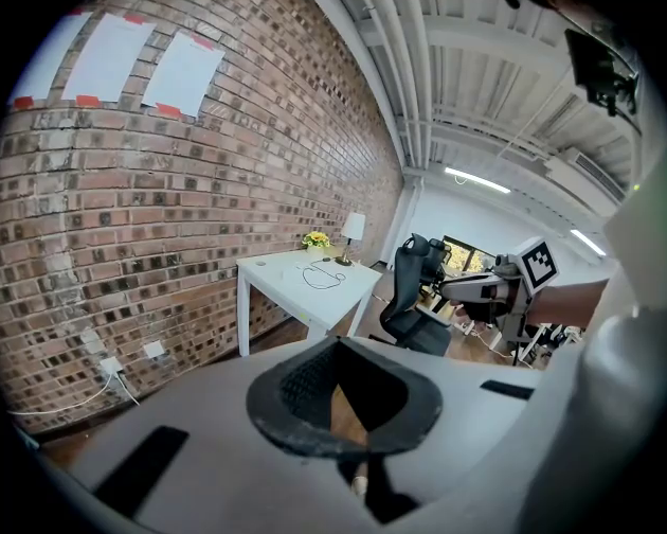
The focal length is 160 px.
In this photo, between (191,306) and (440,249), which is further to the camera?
(440,249)

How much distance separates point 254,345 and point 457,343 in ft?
8.211

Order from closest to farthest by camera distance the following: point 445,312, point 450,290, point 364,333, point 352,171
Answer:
point 450,290, point 352,171, point 364,333, point 445,312

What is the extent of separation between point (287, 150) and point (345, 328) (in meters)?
1.607

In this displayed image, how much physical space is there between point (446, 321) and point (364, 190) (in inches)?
63.94

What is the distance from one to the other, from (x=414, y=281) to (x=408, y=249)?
33.6 cm

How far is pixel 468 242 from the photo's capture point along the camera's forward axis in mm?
3285

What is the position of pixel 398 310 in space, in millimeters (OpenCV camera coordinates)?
(531, 363, 1230)

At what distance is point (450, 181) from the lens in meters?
2.684

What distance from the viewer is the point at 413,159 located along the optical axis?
2.573 meters

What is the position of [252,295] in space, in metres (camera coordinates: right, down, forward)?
(-0.512, 0.180, 0.942)

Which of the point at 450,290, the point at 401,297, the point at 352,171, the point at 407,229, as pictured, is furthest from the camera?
the point at 407,229

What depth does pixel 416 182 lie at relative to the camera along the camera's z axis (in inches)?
130.55

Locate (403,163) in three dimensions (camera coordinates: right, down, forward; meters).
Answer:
(1.541, -2.253, 2.928)

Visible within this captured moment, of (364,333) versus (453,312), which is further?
(453,312)

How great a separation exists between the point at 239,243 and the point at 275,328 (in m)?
0.875

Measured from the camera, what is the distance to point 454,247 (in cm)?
349.5

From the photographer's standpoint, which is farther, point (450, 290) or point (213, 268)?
point (213, 268)

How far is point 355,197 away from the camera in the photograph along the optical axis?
165.7 cm

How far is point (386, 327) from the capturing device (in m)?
1.179

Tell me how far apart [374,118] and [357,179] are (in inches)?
28.35

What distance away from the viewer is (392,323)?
3.858ft

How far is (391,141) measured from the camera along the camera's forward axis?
6.231 ft
